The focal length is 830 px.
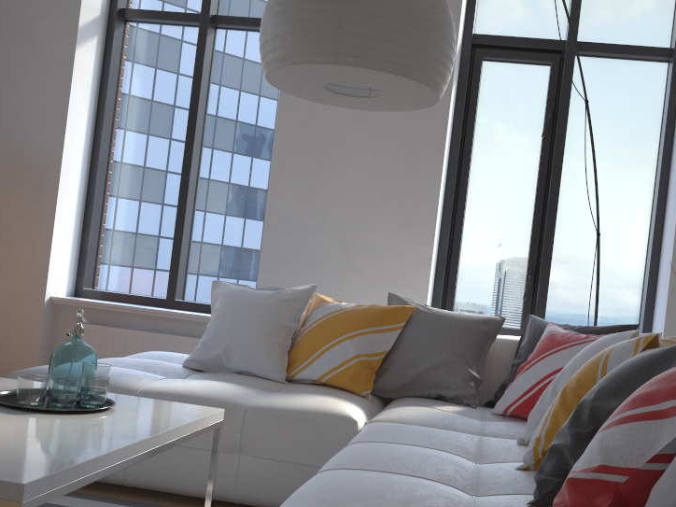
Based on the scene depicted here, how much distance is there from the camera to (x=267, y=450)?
2897 mm

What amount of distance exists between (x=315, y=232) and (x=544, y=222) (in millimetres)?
1406

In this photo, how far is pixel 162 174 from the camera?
5507 mm

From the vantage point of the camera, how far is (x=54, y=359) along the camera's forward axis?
7.75 ft

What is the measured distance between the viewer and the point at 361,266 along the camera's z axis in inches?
187

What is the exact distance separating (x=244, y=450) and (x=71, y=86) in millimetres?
3090

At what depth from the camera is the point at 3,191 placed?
5.20 m

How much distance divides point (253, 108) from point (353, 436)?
306cm

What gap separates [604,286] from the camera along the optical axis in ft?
16.2

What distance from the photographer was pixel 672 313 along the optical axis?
14.5ft

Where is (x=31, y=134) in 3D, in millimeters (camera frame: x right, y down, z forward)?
(-1864, -719, 5183)

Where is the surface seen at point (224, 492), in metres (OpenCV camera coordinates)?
(-0.40, 0.85, 2.93)

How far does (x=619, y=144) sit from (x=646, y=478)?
3.96 m

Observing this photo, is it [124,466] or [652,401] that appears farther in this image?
[124,466]

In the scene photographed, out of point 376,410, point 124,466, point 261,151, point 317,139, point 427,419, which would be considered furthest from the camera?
point 261,151

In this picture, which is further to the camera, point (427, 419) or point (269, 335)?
point (269, 335)

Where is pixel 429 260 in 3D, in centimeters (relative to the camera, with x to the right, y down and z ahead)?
(52, 4, 467)

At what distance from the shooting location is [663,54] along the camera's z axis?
4.89 m

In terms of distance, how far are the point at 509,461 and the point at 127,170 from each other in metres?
3.89

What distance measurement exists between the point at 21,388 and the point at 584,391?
148cm

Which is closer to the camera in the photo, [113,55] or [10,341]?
[10,341]

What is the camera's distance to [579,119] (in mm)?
5022

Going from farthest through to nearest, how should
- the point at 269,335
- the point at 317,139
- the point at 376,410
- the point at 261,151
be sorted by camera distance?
the point at 261,151
the point at 317,139
the point at 269,335
the point at 376,410
